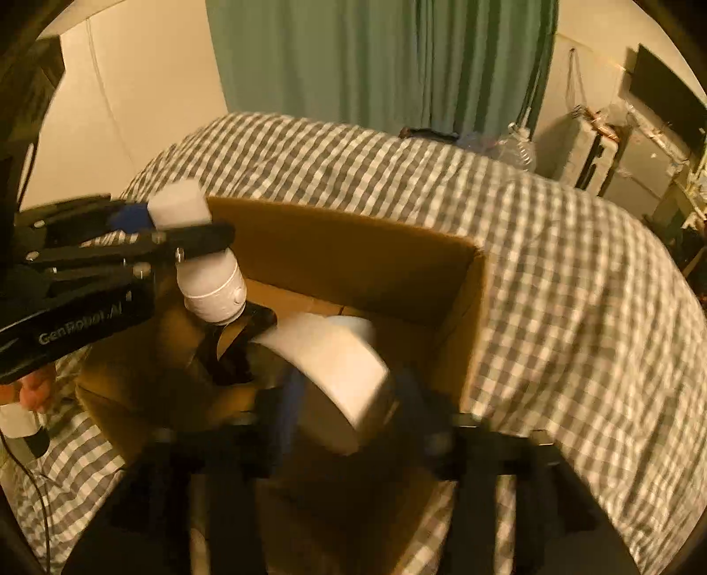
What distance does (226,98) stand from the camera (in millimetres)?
603

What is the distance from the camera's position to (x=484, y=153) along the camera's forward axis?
1291 millimetres

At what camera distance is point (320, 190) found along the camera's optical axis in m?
0.29

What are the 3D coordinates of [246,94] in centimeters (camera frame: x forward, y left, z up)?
(67.3, 35.7, 67.9)

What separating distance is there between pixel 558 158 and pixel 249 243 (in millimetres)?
1988

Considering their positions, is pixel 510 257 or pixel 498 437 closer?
pixel 498 437

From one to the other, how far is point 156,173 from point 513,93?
211.5 centimetres

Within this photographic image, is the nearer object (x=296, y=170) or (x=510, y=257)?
(x=510, y=257)

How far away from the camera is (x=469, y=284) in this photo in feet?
0.50

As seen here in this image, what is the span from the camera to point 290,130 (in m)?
0.30

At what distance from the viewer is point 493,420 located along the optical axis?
177 mm

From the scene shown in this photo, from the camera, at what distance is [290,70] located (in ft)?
2.48

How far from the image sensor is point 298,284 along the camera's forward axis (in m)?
0.25

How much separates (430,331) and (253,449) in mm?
183

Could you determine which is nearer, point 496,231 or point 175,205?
point 175,205

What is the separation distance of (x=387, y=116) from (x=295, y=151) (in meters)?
1.55

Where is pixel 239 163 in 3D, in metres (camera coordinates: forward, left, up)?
(0.296, 0.145, 0.171)

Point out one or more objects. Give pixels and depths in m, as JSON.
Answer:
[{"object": "open brown cardboard box", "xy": [353, 248], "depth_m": 0.183}]
